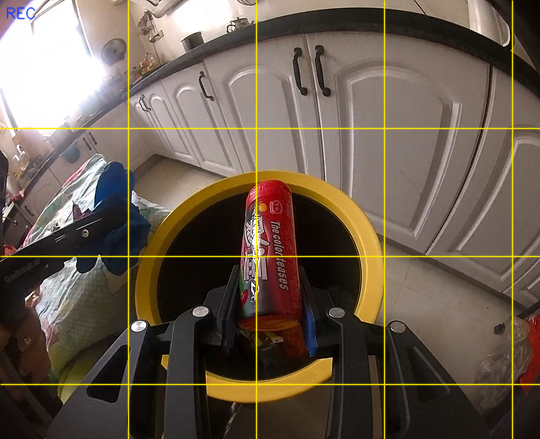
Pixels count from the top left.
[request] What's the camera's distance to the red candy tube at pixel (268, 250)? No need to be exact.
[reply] 0.10 m
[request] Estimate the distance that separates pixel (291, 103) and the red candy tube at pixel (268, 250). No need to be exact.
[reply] 0.51 m
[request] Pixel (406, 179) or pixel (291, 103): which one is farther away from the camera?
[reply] pixel (291, 103)
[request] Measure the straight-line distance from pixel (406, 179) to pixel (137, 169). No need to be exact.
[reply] 1.89 m
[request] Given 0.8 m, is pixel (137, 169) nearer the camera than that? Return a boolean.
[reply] false
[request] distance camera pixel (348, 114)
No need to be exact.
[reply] 0.41 m
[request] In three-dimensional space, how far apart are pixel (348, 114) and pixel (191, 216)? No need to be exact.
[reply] 0.40 m
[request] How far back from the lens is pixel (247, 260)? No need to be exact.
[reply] 0.10 m
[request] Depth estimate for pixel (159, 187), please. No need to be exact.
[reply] 1.37 m
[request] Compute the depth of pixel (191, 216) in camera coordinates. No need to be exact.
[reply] 0.27 m
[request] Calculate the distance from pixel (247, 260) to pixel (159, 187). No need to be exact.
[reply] 1.52 m
